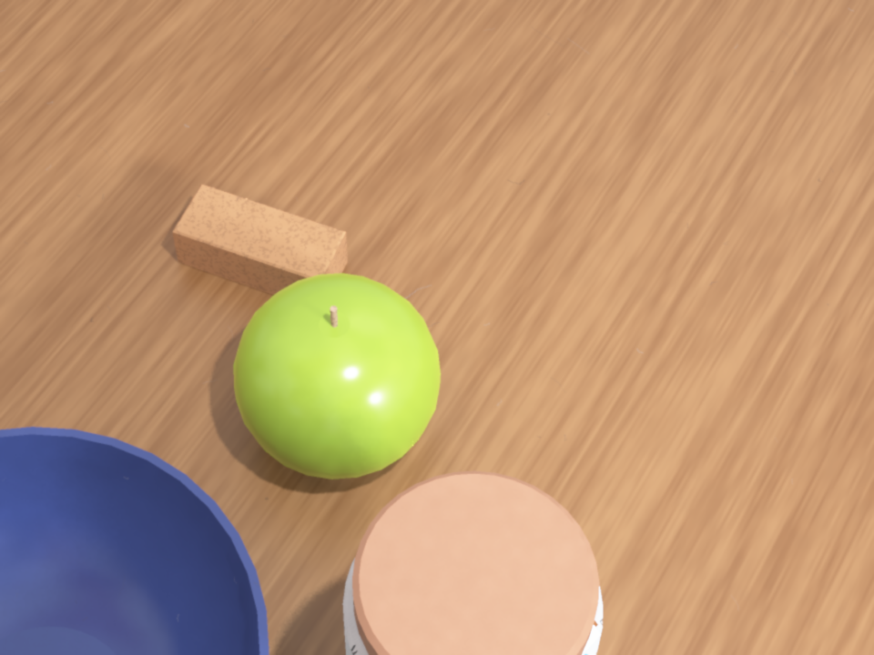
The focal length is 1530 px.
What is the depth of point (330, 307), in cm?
53.5
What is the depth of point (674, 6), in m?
0.731
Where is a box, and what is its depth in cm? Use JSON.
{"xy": [255, 242], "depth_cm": 62.1}
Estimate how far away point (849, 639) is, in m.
0.560
